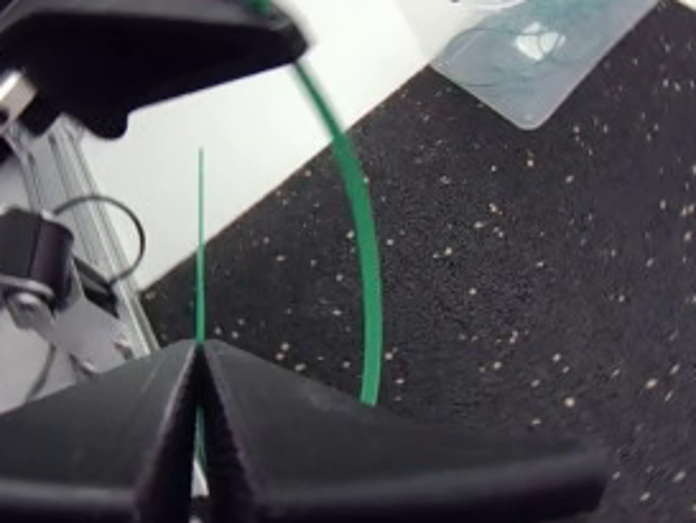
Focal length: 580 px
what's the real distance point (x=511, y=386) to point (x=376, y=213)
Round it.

0.18 m

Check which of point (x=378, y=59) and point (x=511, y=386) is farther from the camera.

Point (x=378, y=59)

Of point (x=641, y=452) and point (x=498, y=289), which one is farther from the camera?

Point (x=498, y=289)

